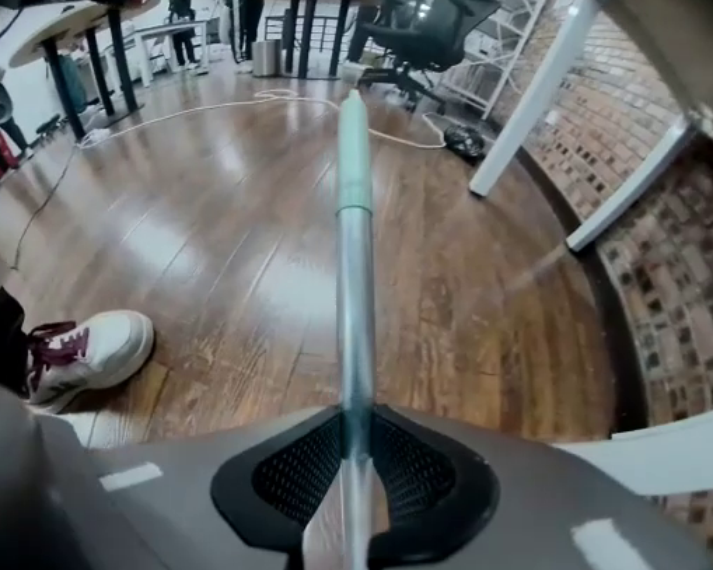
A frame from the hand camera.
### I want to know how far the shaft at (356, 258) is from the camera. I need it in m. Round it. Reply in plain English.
It's roughly 0.12 meters from the lens.

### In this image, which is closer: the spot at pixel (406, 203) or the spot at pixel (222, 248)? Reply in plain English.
The spot at pixel (222, 248) is nearer the lens.

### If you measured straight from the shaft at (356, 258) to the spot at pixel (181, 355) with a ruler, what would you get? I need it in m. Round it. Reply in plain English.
Somewhere around 0.28 meters.

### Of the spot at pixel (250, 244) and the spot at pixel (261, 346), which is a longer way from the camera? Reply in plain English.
The spot at pixel (250, 244) is further.

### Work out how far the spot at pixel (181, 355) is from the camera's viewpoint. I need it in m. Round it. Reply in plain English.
That's 0.23 meters.

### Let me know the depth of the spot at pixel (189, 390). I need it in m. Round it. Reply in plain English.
It's roughly 0.21 meters from the lens.

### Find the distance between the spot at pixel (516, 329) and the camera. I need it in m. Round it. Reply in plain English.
The camera is 0.36 meters from the spot at pixel (516, 329).

